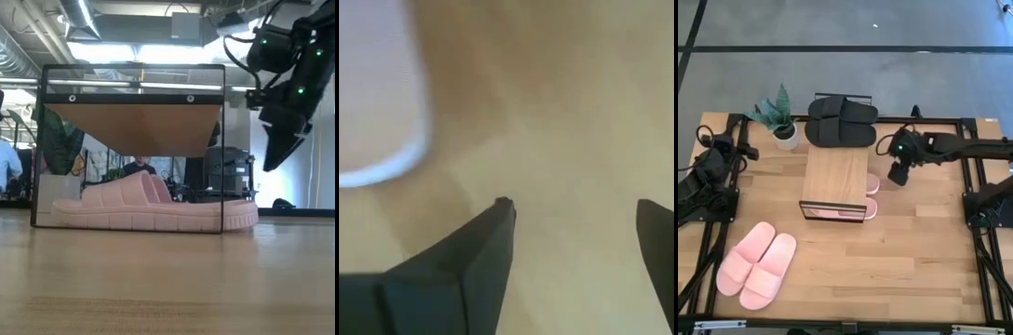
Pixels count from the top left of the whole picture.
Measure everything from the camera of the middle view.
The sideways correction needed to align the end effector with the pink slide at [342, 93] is 0.133 m to the left.
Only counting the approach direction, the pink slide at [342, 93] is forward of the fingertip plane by 0.086 m.
